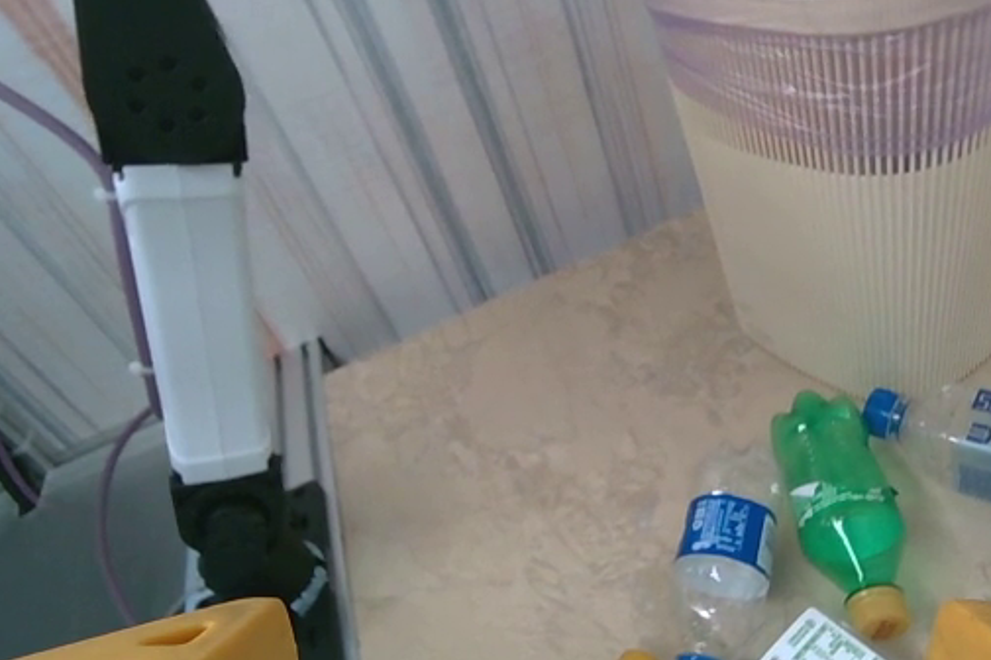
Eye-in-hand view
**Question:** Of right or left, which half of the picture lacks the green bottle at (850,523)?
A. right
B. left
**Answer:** B. left

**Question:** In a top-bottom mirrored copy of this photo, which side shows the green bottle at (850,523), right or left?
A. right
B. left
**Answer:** A. right

